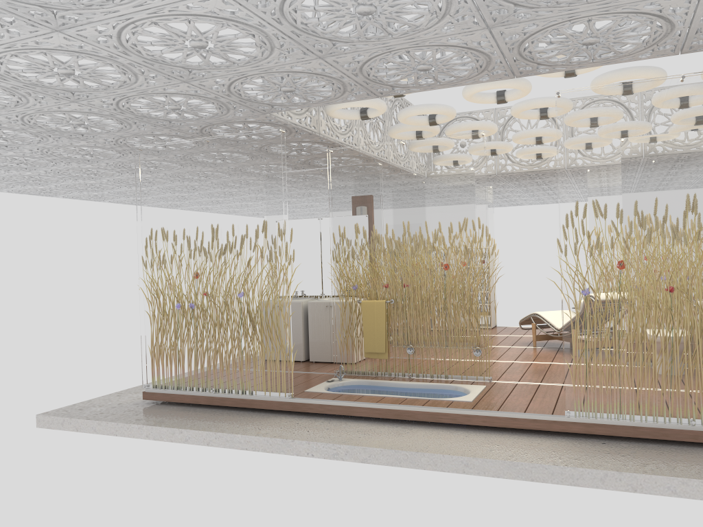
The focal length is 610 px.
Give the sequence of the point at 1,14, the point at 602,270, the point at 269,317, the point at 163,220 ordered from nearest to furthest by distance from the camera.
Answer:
the point at 1,14 → the point at 602,270 → the point at 269,317 → the point at 163,220

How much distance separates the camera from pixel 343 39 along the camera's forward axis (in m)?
4.09

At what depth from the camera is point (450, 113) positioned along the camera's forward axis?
23.6 ft

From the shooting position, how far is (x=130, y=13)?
11.7ft

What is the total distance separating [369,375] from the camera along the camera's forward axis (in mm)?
6889

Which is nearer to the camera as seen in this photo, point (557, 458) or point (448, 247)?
point (557, 458)

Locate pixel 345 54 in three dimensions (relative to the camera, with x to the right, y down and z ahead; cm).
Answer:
(-4, -150, 437)

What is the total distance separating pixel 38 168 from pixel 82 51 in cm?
540

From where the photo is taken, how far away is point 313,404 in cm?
576

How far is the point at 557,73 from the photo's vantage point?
5757mm

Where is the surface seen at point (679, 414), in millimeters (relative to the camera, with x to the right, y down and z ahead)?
(2444, 1124, 4540)

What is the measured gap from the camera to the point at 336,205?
22.9ft

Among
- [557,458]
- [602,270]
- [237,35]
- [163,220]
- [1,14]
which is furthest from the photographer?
[163,220]

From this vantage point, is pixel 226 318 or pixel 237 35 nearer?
pixel 237 35

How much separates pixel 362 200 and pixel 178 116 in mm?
2146

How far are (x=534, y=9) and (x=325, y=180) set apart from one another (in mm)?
4984

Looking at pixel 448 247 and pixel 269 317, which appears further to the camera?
pixel 448 247

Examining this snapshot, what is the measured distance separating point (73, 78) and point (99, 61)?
0.51m

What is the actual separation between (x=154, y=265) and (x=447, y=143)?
11.1 feet

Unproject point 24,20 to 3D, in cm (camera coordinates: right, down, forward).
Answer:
(-194, -144, 361)

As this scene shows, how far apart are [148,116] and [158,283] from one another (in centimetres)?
172

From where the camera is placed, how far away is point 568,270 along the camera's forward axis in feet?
15.9

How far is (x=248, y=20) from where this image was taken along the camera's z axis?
3.73 meters
